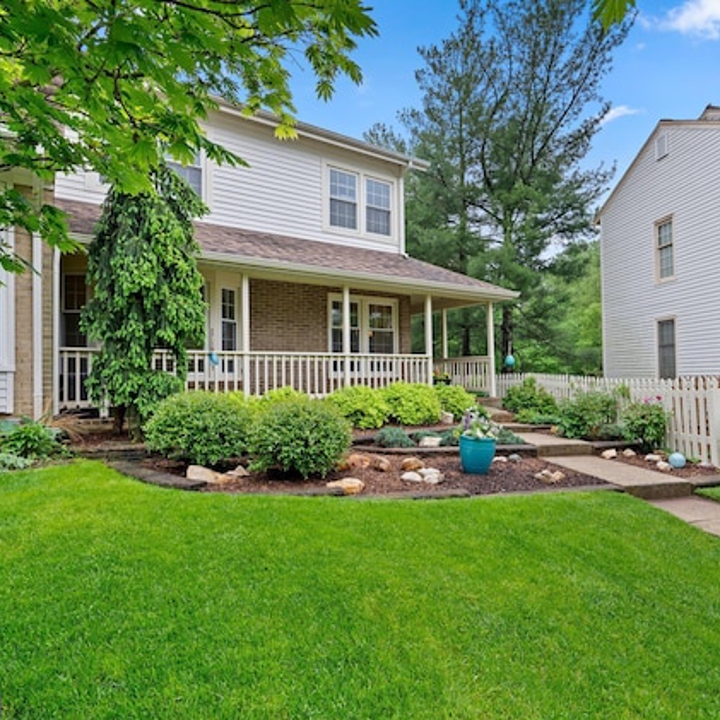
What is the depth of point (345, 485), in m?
5.11
